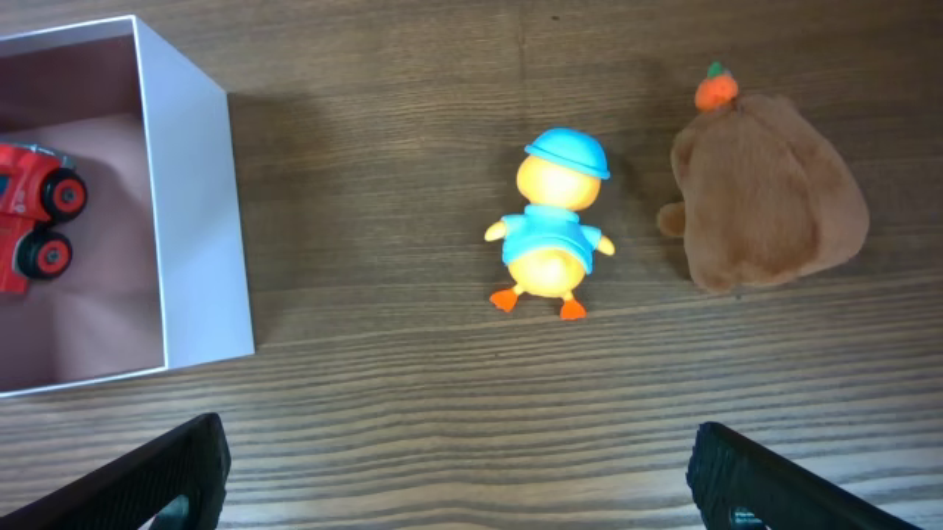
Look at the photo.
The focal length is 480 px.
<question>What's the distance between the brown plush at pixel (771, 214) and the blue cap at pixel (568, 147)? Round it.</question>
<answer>~11 cm</answer>
